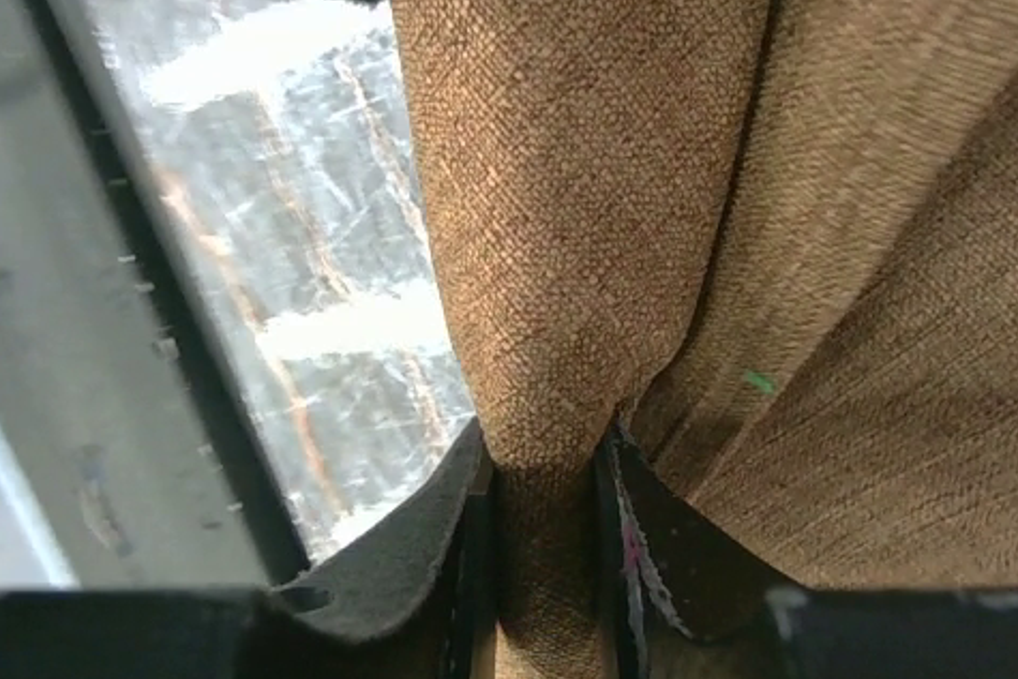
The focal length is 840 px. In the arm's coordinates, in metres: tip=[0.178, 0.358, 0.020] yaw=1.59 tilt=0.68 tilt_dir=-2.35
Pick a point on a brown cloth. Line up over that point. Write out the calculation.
Brown cloth: pixel (851, 110)
Where the gripper would land: (572, 423)
Offset right in the picture ~ 0.045 m
Offset up in the picture ~ 0.061 m
Picture right, in the arm's axes = (cos(yaw), sin(yaw)) = (cos(1.59), sin(1.59)) = (-0.019, 1.000)
Picture up, in the arm's axes = (-sin(yaw), cos(yaw)) = (-1.000, -0.019)
Move = offset right * picture right + offset up * picture up = 0.045 * (-0.019, 1.000) + 0.061 * (-1.000, -0.019) = (-0.062, 0.044) m
New position = tip + move = (0.178, 0.358) + (-0.062, 0.044) = (0.116, 0.402) m
Distance to move = sqrt((-0.062)**2 + 0.044**2) = 0.076 m
Lined up to begin with (within 0.02 m)? 0.076 >= 0.02, so no
